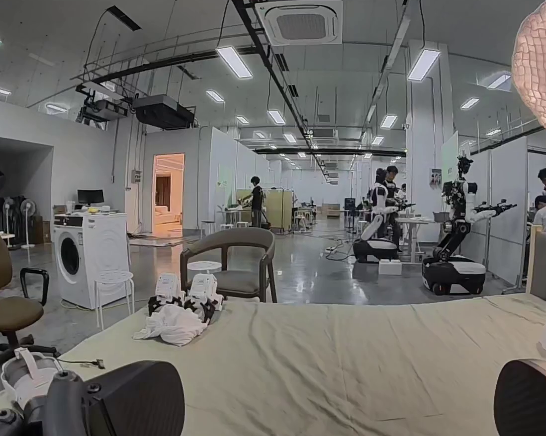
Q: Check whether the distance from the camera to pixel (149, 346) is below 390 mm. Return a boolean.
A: False
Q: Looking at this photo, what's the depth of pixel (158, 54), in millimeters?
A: Around 6646 mm.
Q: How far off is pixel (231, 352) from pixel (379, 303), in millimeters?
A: Around 2137 mm.
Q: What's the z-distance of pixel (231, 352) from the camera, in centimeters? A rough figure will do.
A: Around 85 cm.
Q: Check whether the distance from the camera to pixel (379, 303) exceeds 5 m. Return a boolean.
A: False
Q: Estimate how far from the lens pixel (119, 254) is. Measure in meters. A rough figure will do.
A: Around 2.57 m.
